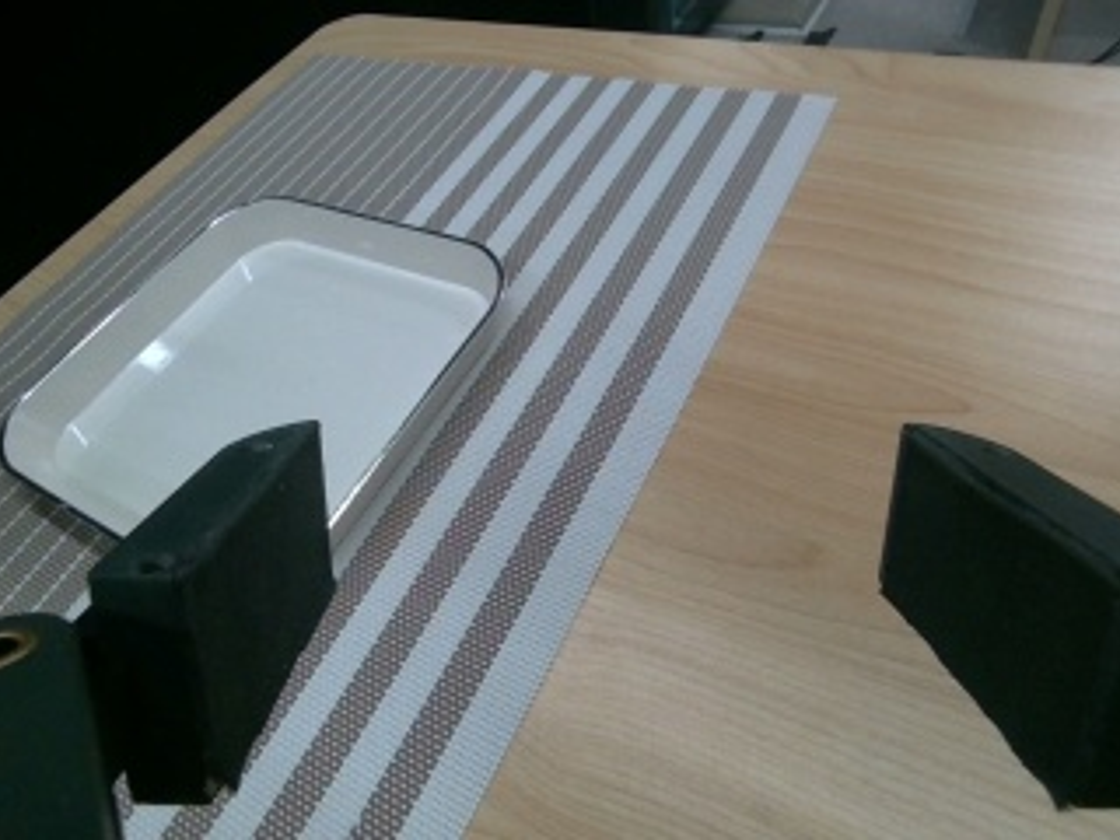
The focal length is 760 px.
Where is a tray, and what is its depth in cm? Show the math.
Position in the image: (267, 358)
Edges: (107, 531), (409, 229)
Span in the image = √((409 − 107)² + (531 − 229)²) = 427 px
Real span ≈ 15.2 cm
Distance = focal length × real span ÷ span in the image = 760 × 15.2 ÷ 427 = 27.1 cm
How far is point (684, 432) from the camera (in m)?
0.233
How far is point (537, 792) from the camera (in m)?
0.180
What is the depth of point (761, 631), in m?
0.192
